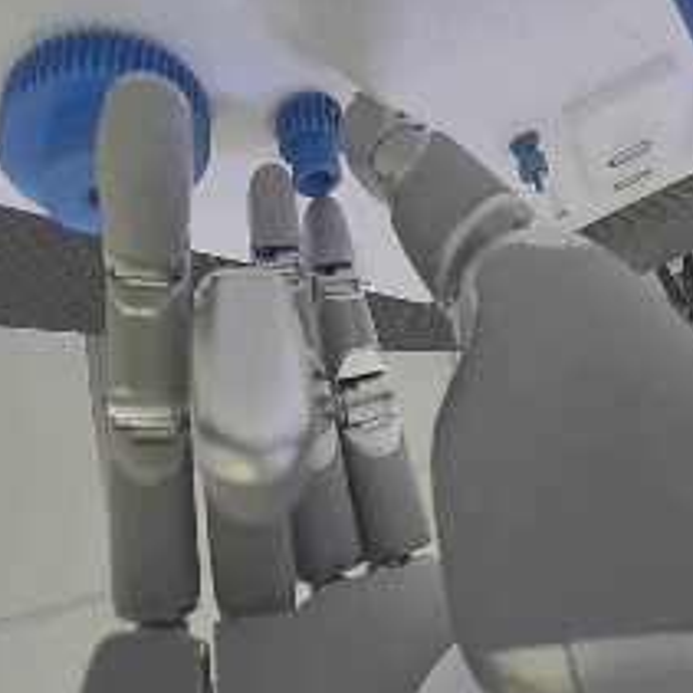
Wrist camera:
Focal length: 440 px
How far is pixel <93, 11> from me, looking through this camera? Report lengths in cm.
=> 8.6 cm
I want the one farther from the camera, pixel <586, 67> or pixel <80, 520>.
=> Pixel <80, 520>
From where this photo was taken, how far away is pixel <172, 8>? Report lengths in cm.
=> 9.3 cm
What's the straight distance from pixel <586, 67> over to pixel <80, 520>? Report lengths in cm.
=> 112.3 cm
